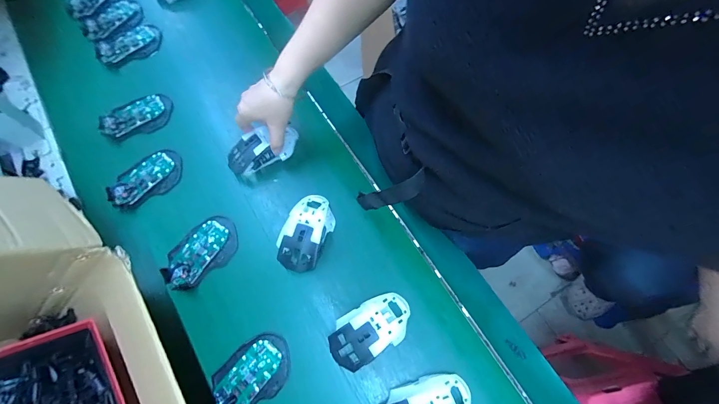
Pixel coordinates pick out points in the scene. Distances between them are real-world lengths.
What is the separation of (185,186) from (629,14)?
557 mm

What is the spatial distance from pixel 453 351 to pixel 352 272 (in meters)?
0.171

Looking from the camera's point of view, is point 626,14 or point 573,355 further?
point 573,355

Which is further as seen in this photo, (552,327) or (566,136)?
(552,327)

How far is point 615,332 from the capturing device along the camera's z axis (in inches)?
44.98

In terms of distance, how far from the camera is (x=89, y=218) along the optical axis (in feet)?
1.677

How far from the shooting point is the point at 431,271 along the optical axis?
49.0 cm

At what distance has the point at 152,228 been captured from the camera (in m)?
0.503

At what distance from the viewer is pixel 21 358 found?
34.0 centimetres

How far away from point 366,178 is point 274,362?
0.293 meters

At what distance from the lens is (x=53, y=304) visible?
40.9cm

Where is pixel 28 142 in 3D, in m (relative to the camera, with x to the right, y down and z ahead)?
(-0.537, -0.097, 0.547)

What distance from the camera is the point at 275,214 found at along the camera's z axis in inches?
20.47

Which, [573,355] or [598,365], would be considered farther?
[573,355]

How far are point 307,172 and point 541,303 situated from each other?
41.24 inches

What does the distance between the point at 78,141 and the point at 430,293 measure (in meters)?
0.653

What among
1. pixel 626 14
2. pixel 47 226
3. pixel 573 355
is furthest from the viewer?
pixel 573 355

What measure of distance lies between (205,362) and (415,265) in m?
0.311

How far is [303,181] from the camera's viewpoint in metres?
0.540

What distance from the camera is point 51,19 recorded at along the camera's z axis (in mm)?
681

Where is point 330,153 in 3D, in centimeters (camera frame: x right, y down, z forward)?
(-4.9, -8.1, 56.2)

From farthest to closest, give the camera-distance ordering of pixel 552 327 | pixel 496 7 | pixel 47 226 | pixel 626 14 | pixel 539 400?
pixel 552 327
pixel 539 400
pixel 47 226
pixel 496 7
pixel 626 14

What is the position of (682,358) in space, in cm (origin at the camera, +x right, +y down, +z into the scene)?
(100.6, 48.9, 104.9)
